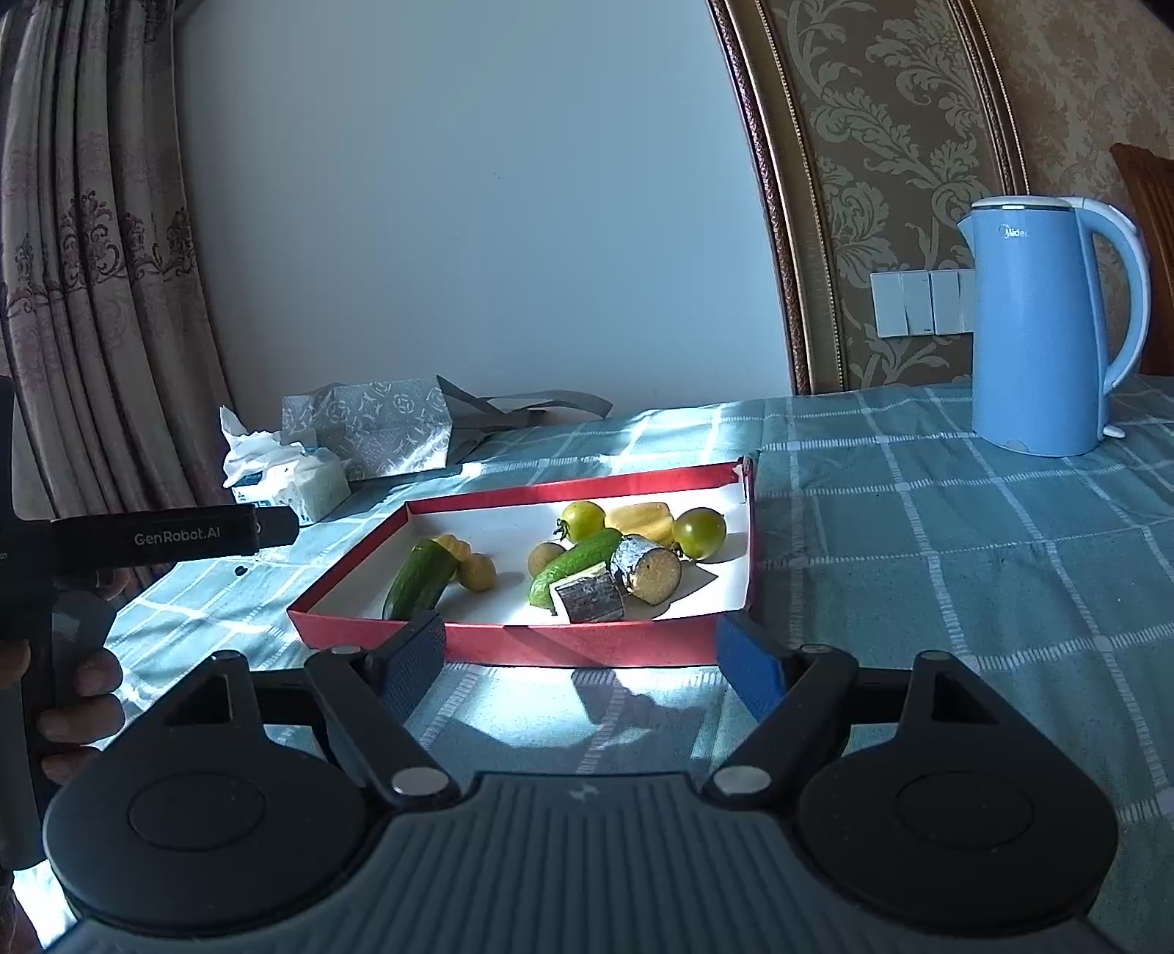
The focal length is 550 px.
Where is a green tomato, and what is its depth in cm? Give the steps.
Pixel: (698, 531)
Edges: (689, 510), (712, 555)
Apparent size = √((712 − 689)² + (555 − 510)²) = 51 px
Actual size ≈ 3.3 cm
Distance = focal length × actual size ÷ apparent size = 550 × 3.3 ÷ 51 = 35.6 cm
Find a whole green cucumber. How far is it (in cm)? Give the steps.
Pixel: (596, 548)
Edges: (531, 604), (615, 529)
Apparent size = √((615 − 531)² + (604 − 529)²) = 113 px
Actual size ≈ 7.2 cm
Distance = focal length × actual size ÷ apparent size = 550 × 7.2 ÷ 113 = 35.0 cm
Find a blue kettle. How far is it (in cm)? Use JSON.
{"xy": [1045, 376], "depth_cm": 34.1}
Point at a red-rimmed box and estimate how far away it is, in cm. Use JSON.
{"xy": [491, 627], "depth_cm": 28.7}
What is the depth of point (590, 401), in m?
0.72
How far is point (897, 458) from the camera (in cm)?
42.6
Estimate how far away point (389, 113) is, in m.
0.78
